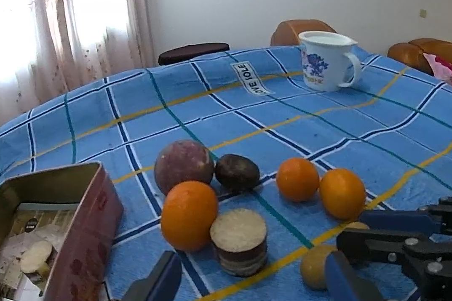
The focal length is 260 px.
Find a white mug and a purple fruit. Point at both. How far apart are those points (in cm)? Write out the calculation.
White mug: at (326, 52), depth ≈ 36.4 cm
Purple fruit: at (183, 161), depth ≈ 18.7 cm
Difference across the image ≈ 26.5 cm
Depth difference = 36.4 - 18.7 = 17.7 cm
Straight-line distance = √(difference across the image² + depth difference²) = √(26.5² + 17.7²) = 31.9 cm
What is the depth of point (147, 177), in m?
0.24
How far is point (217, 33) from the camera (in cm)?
211.6
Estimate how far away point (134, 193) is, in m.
0.22
